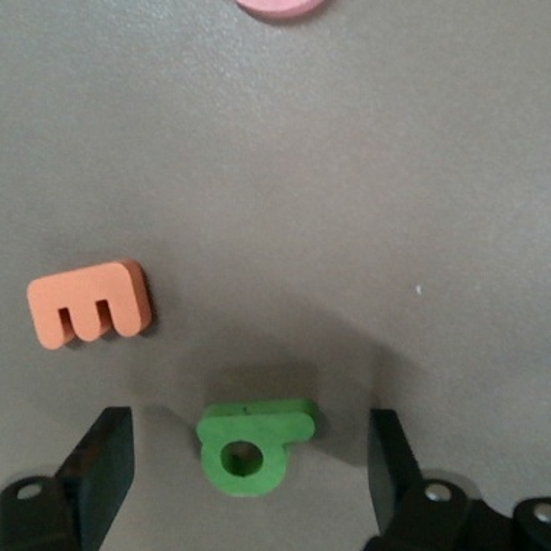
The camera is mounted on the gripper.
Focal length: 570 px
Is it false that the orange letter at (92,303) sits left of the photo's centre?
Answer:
No
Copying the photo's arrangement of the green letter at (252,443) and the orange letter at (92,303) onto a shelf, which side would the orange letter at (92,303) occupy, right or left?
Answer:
Left
